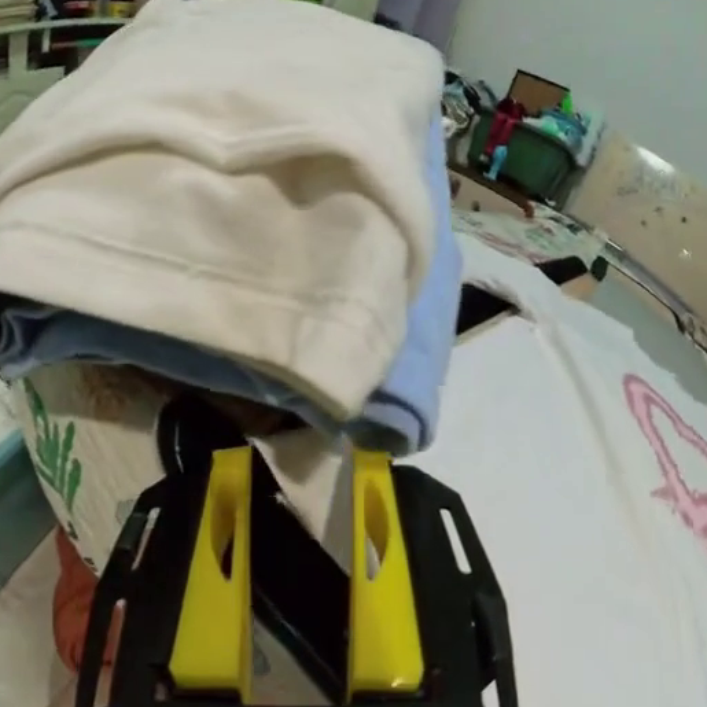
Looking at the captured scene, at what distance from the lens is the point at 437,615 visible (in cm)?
6.4

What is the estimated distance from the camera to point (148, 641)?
50 mm

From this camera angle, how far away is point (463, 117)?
6.585 feet

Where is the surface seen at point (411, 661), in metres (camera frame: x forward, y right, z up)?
(0.054, 0.012, -0.054)

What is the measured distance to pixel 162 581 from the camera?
0.06 metres

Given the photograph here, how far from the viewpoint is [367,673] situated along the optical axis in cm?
5.2

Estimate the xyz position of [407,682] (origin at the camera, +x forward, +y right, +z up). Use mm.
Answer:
(50, 11, -55)

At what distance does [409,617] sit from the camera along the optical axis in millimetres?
63

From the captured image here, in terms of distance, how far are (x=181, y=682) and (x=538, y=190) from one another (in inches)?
91.08

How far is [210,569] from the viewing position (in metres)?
0.07

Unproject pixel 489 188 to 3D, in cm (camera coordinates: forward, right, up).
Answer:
(183.4, 67.9, 83.6)

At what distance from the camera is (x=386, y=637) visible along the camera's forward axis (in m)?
0.06

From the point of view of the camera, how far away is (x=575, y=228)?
1735mm
